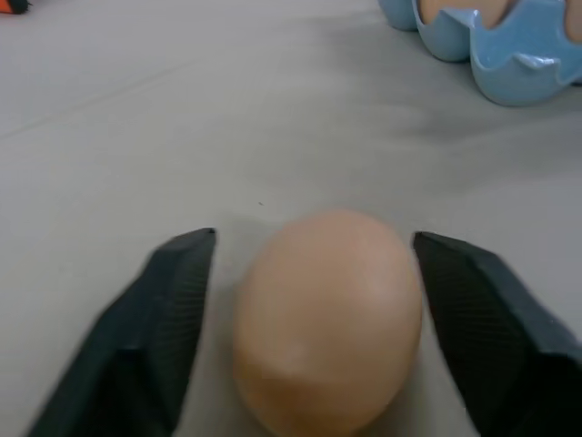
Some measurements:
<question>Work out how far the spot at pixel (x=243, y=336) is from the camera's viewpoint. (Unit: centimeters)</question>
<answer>7.7 cm</answer>
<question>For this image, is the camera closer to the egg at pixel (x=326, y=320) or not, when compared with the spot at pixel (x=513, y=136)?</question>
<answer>Yep</answer>
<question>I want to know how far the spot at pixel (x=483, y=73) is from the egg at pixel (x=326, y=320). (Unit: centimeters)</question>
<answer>14.4 cm</answer>
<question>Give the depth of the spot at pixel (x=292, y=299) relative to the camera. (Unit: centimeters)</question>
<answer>7.5 cm</answer>
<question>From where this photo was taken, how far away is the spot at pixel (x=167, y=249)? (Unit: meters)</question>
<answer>0.081 m</answer>
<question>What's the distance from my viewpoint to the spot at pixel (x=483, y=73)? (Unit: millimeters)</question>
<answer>157 mm</answer>
